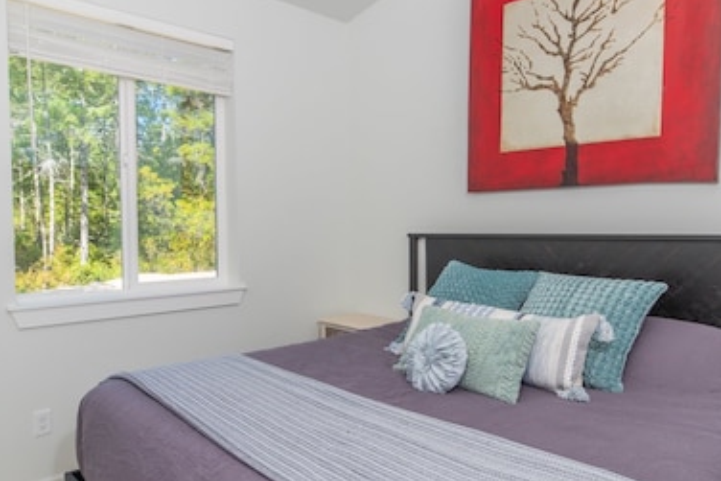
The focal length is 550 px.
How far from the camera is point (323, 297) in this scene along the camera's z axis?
136 inches

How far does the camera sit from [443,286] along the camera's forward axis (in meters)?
2.53

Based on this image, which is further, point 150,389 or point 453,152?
point 453,152

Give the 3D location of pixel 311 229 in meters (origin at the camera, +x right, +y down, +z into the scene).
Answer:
(-0.31, -0.07, 3.38)

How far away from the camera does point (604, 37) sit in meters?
2.37

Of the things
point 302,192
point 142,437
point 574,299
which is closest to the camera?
point 142,437

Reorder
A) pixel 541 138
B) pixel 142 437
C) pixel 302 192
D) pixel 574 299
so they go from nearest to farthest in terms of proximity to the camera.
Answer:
pixel 142 437, pixel 574 299, pixel 541 138, pixel 302 192

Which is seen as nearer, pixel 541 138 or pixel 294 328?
pixel 541 138

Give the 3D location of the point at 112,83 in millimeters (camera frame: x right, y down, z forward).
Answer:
(-1213, -764, 2647)

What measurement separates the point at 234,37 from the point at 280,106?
1.47 feet

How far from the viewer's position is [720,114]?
2114 millimetres

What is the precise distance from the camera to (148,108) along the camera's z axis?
9.14ft

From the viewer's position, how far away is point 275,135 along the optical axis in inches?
125

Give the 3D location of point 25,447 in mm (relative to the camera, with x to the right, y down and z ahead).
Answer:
(-1442, 892, 2300)

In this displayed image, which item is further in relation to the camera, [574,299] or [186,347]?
[186,347]

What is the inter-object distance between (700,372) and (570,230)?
2.97ft

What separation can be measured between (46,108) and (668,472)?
8.67 ft

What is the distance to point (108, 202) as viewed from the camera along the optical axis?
8.64ft

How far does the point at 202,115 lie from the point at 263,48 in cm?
53

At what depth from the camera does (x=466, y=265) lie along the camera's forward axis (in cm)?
272

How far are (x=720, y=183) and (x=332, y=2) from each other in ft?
7.44

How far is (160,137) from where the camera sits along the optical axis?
284 centimetres

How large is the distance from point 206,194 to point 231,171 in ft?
0.62
